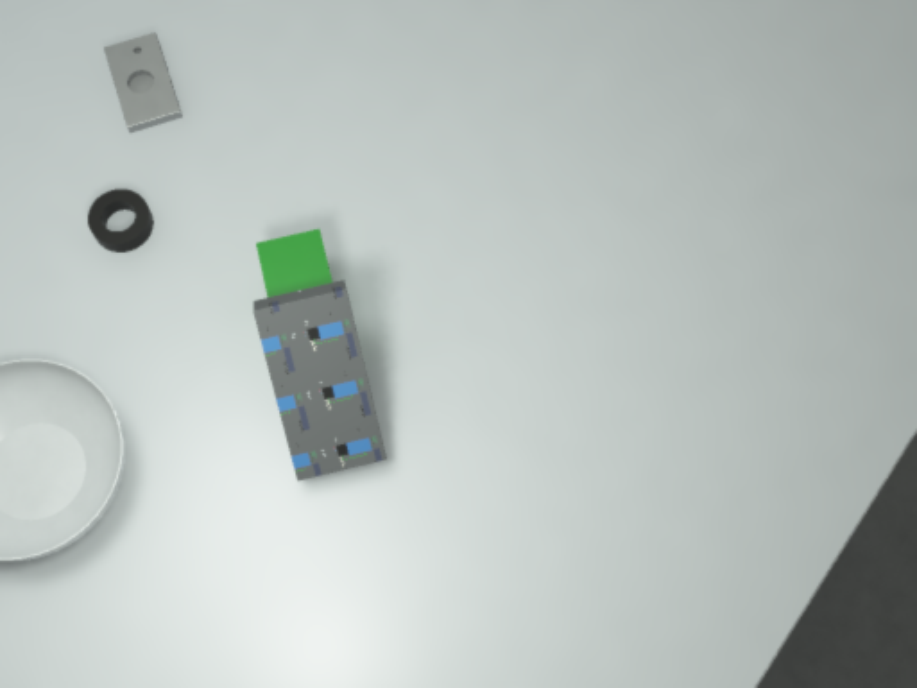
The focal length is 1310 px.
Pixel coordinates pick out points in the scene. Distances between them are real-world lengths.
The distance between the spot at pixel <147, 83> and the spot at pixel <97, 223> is 16 centimeters.
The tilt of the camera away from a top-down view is 21°.
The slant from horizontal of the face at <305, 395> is 38°.
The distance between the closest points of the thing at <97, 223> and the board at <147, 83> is 7 centimeters.
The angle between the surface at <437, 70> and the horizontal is 0°.
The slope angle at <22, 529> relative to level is 26°.
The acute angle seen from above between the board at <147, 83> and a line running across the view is 71°.
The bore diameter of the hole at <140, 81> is 3 centimeters.
